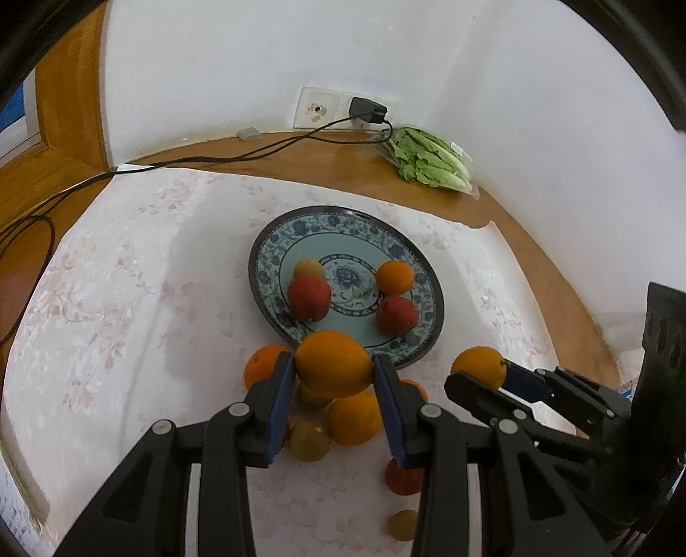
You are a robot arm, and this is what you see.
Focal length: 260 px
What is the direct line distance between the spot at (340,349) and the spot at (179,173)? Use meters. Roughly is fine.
0.31m
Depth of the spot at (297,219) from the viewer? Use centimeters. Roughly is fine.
24cm
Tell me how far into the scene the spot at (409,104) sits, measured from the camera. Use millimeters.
519mm
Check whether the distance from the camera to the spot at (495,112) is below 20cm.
no
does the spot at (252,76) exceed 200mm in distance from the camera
yes
